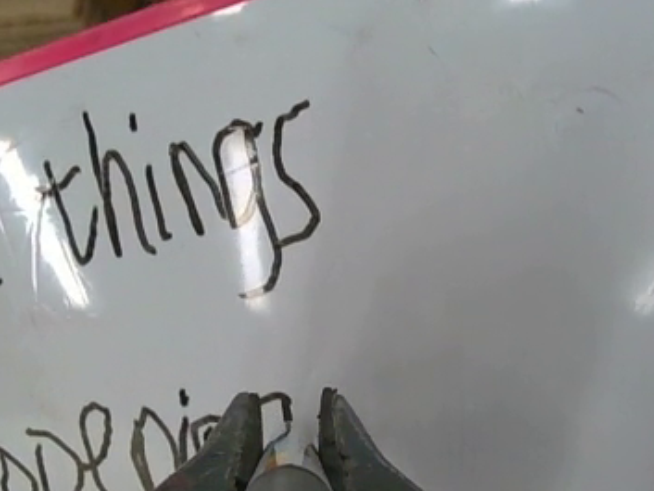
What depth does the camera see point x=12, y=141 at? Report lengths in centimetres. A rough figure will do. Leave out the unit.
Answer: 20
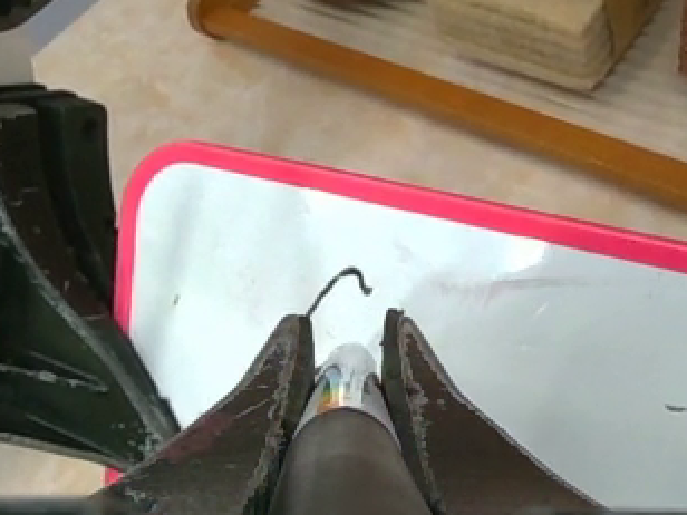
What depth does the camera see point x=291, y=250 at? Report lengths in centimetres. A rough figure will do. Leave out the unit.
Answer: 24
